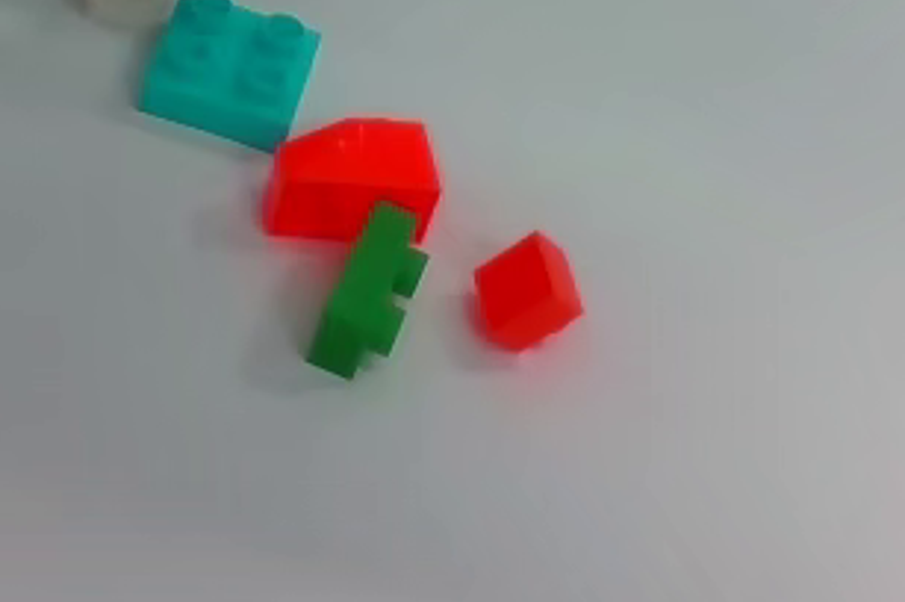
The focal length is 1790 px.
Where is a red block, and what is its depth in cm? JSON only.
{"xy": [352, 166], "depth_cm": 33.6}
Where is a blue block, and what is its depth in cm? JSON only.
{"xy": [228, 72], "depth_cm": 35.7}
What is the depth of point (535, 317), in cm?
32.2
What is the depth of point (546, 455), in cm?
31.4
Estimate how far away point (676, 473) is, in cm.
31.6
